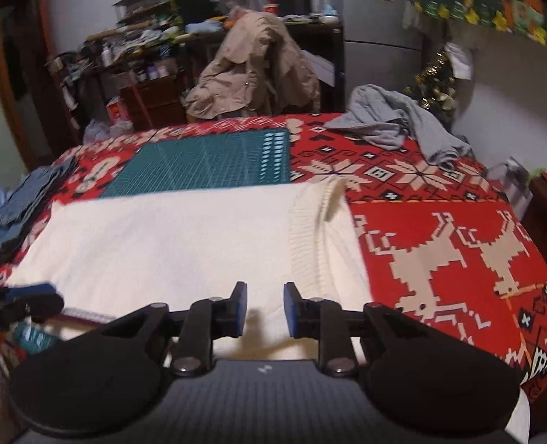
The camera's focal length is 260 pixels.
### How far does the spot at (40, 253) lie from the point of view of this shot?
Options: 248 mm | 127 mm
248 mm

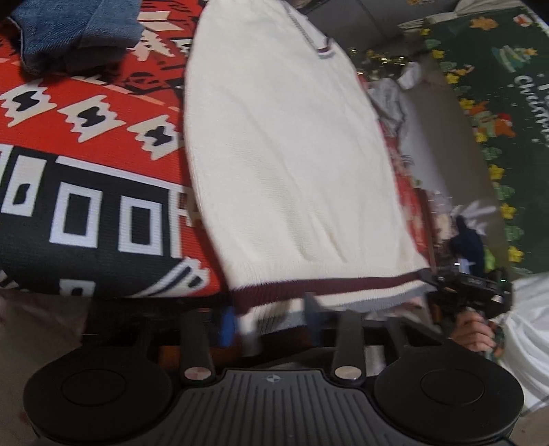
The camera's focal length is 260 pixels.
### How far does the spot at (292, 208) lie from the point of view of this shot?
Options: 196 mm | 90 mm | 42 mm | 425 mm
196 mm

